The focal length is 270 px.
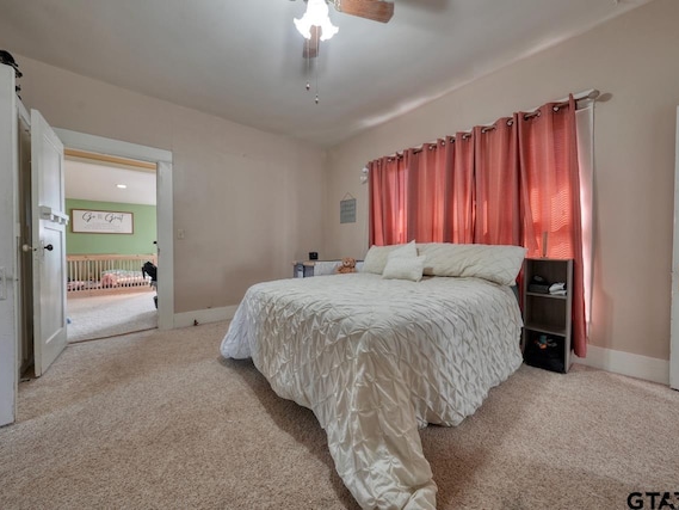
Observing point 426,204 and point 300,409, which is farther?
point 426,204

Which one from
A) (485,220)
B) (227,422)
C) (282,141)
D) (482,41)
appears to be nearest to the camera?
(227,422)

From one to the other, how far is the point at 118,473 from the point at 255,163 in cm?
361

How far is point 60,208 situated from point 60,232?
23 centimetres

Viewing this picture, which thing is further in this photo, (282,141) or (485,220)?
(282,141)

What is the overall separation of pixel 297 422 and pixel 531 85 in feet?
10.6

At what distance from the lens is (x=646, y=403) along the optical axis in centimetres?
165

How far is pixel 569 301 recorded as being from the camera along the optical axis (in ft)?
6.79

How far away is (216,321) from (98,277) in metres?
4.67

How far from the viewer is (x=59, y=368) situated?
2.20 m

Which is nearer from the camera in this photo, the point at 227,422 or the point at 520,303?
the point at 227,422

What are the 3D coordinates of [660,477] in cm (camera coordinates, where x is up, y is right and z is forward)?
(-91, 132, 112)

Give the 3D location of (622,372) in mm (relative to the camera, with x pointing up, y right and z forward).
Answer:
(-875, 2114, 2043)

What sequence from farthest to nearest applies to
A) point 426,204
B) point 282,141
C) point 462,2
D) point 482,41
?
point 282,141
point 426,204
point 482,41
point 462,2

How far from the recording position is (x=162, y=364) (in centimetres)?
227

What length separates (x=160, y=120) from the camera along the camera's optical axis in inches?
127

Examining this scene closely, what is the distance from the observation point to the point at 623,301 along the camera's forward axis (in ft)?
6.77

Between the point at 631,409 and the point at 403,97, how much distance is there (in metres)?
3.17

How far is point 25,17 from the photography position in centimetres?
201

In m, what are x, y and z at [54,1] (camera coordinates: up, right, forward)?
(1.73, -1.95, 1.88)

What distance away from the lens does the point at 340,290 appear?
1.82m

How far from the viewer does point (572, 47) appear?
2211mm

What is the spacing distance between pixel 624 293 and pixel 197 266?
13.9 ft
